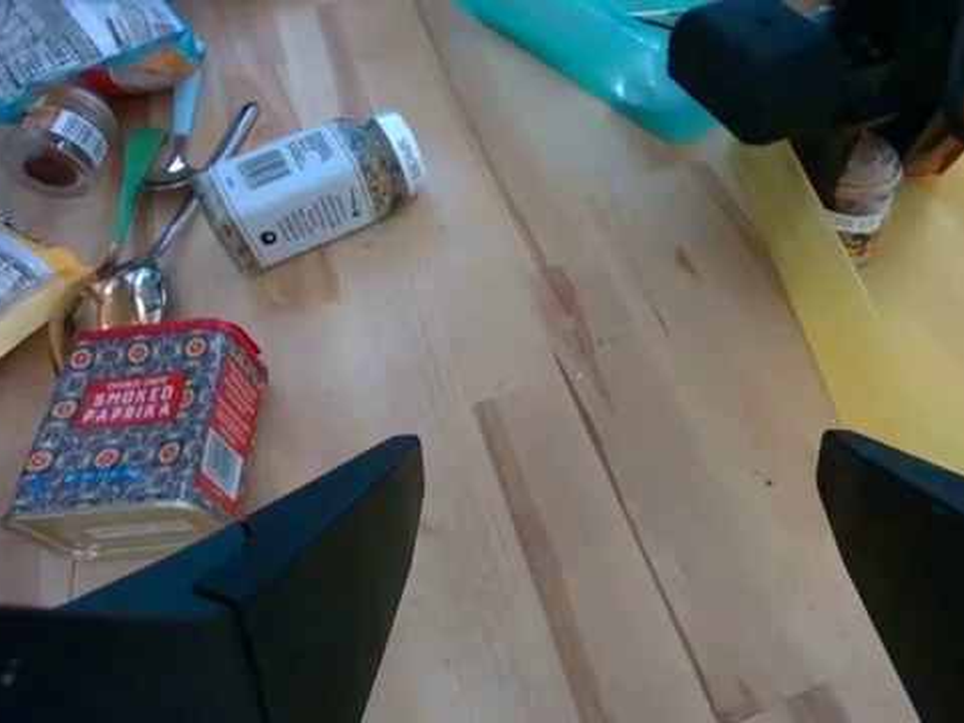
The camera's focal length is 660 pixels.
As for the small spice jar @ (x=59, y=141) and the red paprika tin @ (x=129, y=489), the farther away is the small spice jar.
